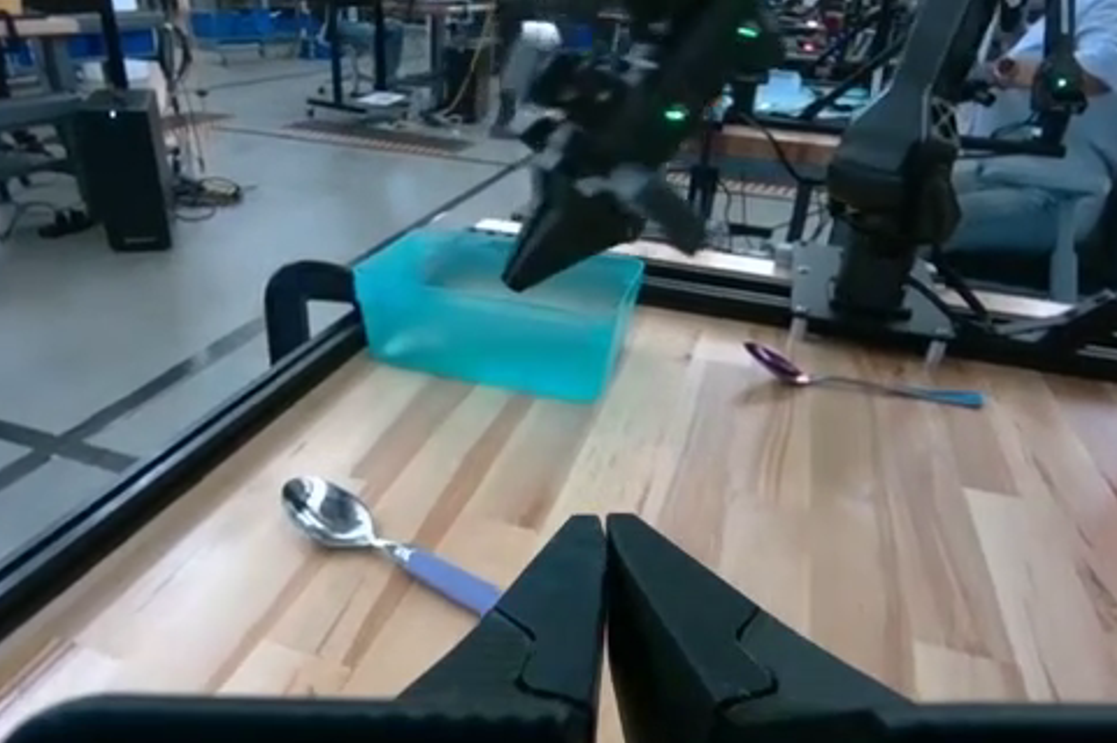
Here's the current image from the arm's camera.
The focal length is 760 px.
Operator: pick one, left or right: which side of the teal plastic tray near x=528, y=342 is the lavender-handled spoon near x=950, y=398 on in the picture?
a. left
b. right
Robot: b. right
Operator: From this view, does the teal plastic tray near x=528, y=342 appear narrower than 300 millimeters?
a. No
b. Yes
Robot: b. Yes
